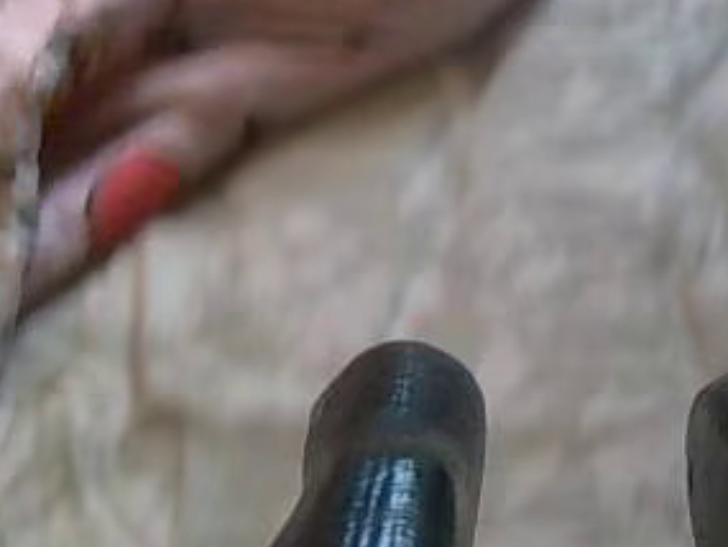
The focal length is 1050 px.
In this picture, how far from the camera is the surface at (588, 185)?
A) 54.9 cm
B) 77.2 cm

A

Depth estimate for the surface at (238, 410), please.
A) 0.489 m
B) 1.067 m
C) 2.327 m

A

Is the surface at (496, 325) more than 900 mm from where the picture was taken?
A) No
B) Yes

A

